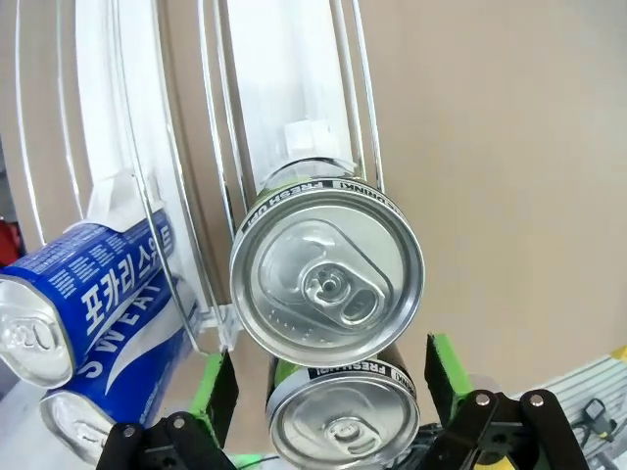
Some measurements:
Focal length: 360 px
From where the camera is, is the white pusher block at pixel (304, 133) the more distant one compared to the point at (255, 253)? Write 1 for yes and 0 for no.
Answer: 1
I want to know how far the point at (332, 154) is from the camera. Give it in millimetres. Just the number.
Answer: 223
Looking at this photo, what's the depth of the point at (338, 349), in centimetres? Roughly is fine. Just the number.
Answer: 12
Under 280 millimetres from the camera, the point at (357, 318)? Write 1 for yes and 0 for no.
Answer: 1
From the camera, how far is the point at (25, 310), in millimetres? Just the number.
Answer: 100
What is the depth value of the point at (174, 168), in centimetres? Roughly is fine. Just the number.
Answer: 22
